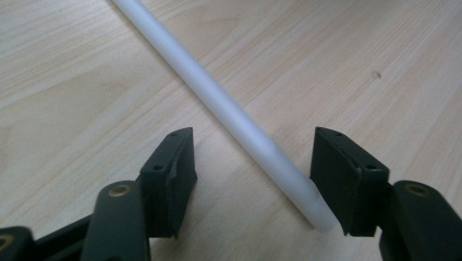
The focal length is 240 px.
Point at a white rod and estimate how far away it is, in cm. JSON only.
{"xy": [298, 186], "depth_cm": 10.8}
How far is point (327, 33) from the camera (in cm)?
15.9
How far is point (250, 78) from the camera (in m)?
0.14
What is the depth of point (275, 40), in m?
0.15
